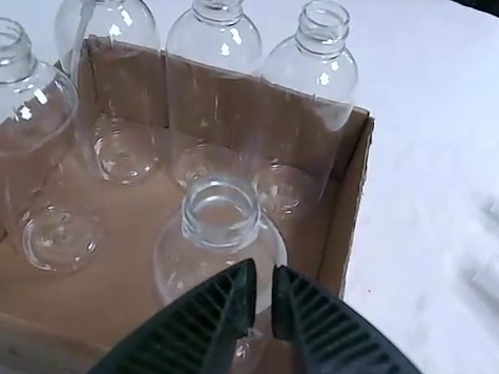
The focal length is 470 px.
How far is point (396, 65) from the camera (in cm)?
37.1
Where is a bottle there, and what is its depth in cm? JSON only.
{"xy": [309, 71], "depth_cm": 19.5}
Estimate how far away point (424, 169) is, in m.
0.309
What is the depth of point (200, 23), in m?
0.195
